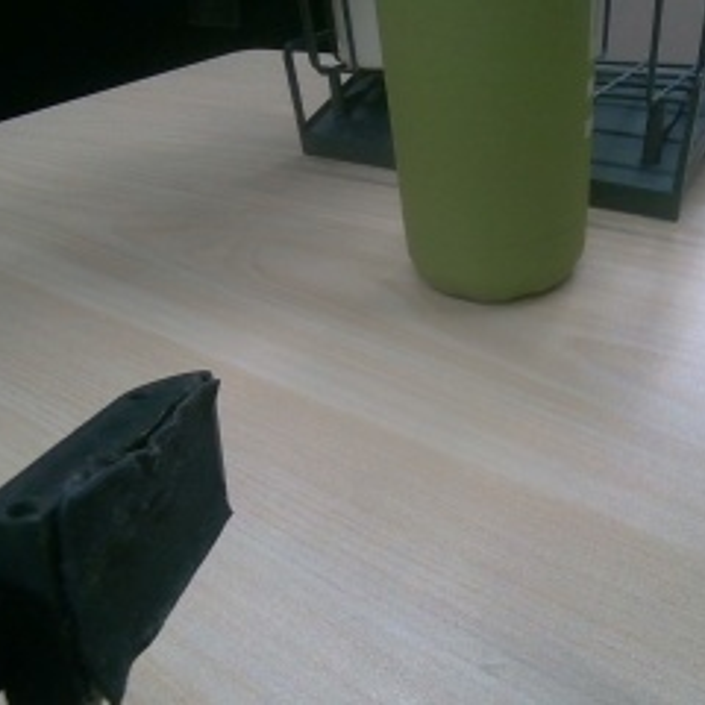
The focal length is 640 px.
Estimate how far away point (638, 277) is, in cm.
24.8
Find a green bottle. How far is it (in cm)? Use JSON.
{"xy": [486, 60], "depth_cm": 19.2}
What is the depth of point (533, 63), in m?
0.194
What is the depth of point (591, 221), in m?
0.289
